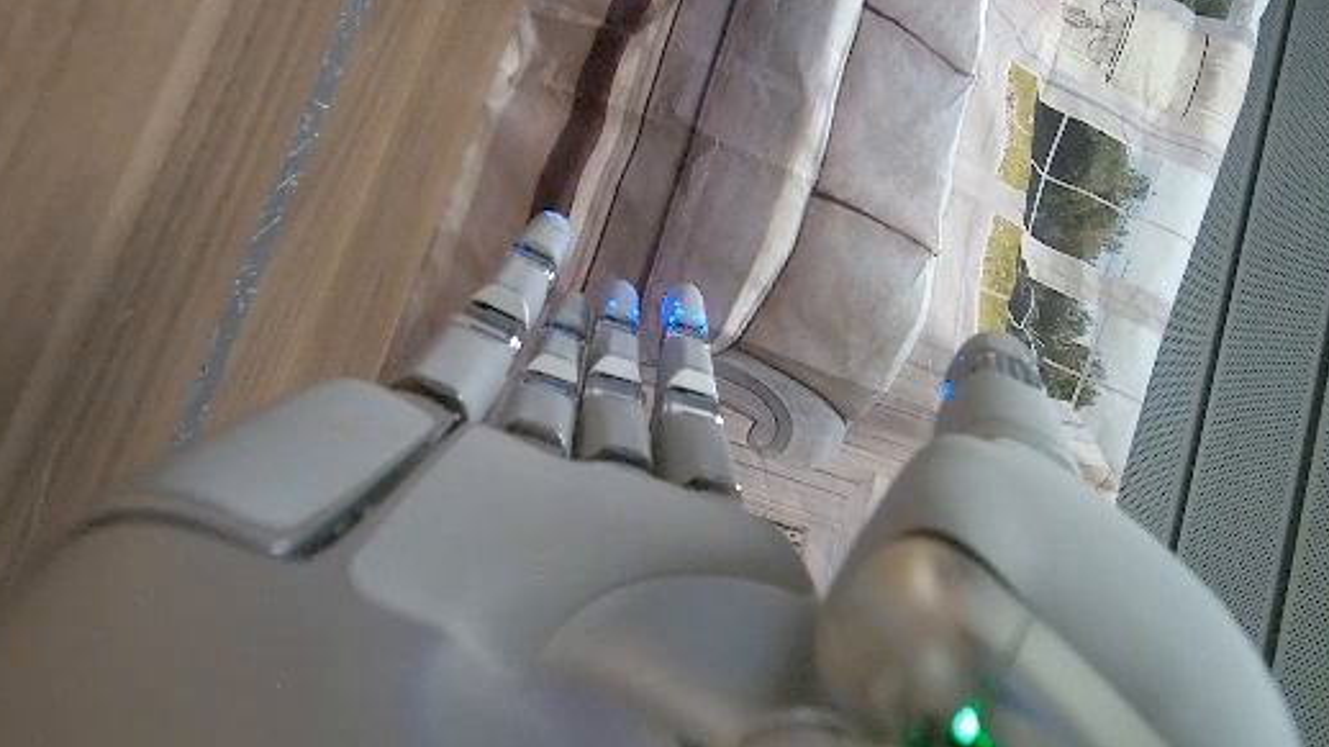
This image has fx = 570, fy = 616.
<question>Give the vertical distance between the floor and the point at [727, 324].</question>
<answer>It's 10.5 inches up.</answer>
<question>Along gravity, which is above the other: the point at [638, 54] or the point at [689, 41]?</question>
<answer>It's the point at [689, 41].</answer>
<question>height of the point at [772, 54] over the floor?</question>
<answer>It's 9.0 inches up.</answer>
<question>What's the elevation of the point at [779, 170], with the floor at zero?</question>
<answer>Its height is 10.4 inches.</answer>
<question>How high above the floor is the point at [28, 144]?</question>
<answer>It's 0.0 inches up.</answer>
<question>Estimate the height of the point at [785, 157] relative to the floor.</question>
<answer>It's 10.5 inches up.</answer>
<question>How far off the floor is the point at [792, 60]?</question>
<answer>It's 9.7 inches up.</answer>
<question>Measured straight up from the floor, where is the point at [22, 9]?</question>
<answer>Its height is 0.0 inches.</answer>
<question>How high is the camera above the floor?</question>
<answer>The camera is at 5.4 inches.</answer>
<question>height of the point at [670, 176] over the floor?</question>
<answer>Its height is 6.9 inches.</answer>
